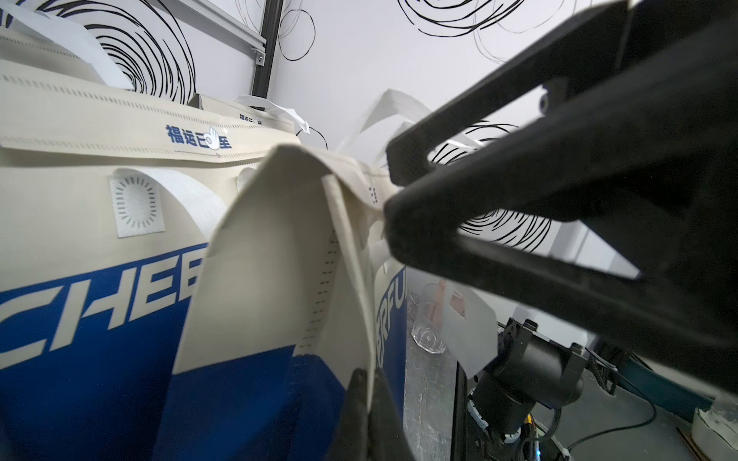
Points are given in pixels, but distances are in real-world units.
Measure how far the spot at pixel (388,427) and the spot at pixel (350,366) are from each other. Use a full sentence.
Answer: Measured point to point, the spot at pixel (388,427) and the spot at pixel (350,366) are 1.1 inches apart.
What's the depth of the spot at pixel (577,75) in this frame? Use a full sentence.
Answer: The distance between the lens and the spot at pixel (577,75) is 3.3 inches.
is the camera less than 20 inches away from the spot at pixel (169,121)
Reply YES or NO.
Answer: YES
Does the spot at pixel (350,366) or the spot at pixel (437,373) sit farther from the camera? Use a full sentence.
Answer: Out of the spot at pixel (350,366) and the spot at pixel (437,373), the one further from the camera is the spot at pixel (437,373).
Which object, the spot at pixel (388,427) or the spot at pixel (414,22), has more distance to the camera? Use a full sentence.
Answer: Of the spot at pixel (388,427) and the spot at pixel (414,22), the one sitting further away is the spot at pixel (414,22).
